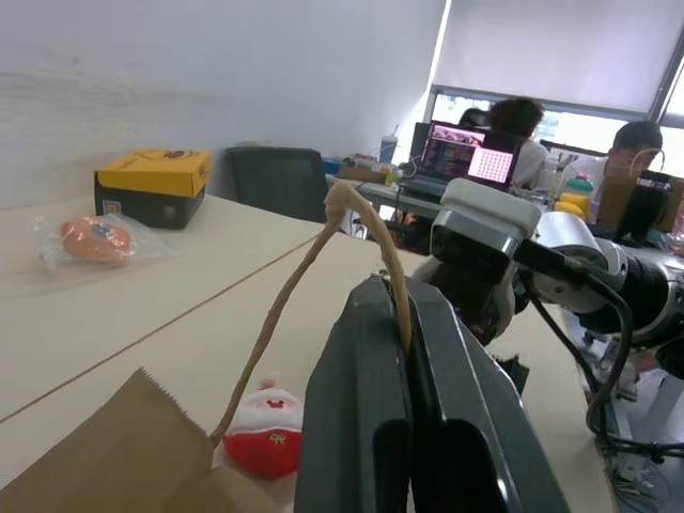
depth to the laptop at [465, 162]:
55 inches
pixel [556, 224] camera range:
14 inches
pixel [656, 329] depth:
13 inches
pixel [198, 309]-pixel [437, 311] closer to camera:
pixel [437, 311]
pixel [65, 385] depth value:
14 inches
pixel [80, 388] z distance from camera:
14 inches
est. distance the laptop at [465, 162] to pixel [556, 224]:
44 inches
